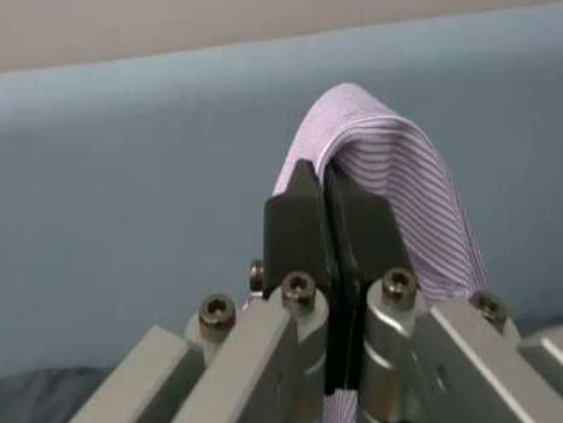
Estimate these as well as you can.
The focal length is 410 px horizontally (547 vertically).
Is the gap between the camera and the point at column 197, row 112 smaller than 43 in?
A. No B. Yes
B
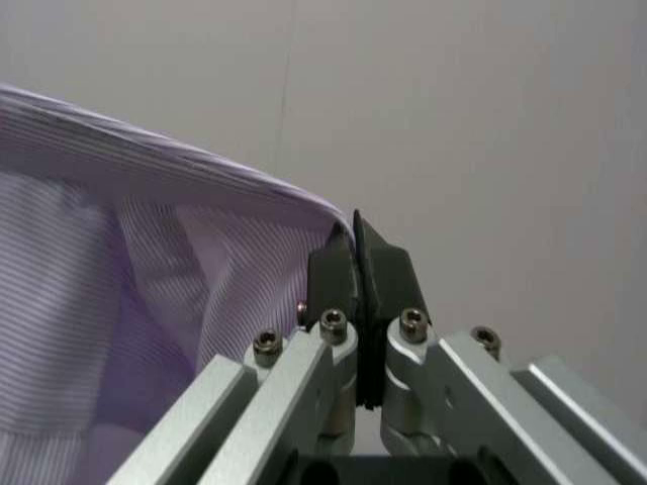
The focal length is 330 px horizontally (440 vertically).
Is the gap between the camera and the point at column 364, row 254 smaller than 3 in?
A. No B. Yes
A
